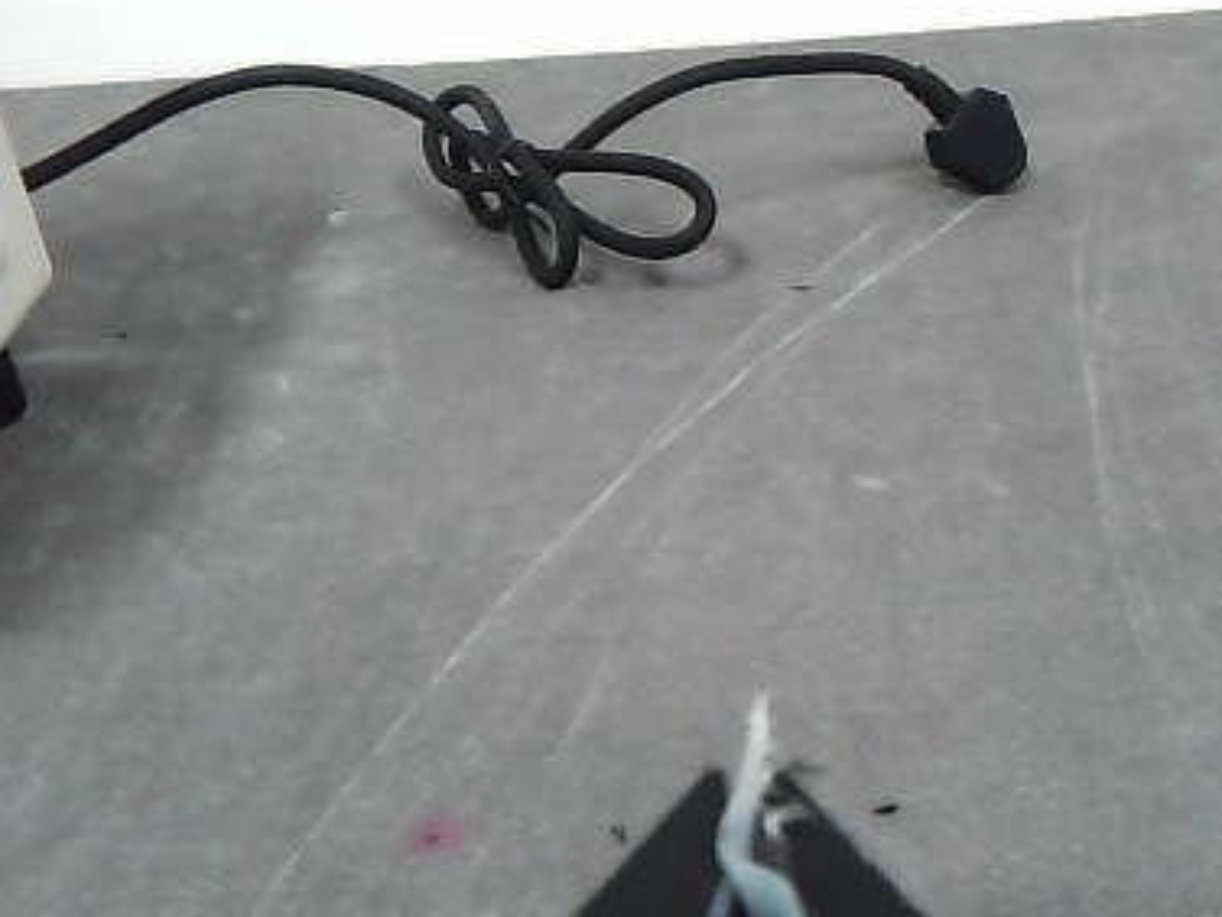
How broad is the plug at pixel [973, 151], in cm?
3.5 centimetres
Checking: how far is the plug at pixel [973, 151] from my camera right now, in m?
0.535 metres
